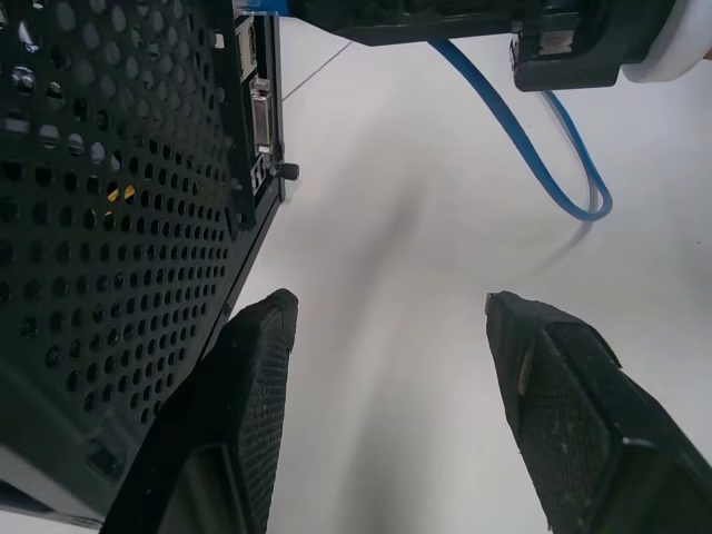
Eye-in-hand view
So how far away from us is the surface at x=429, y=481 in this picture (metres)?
0.159 m
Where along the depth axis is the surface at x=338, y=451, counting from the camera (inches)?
6.4 in
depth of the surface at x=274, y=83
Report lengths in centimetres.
19.8 cm
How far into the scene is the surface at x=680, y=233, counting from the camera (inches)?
10.0 in
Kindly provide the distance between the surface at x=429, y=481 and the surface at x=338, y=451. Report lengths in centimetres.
3.5 cm
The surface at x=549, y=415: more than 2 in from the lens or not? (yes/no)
yes
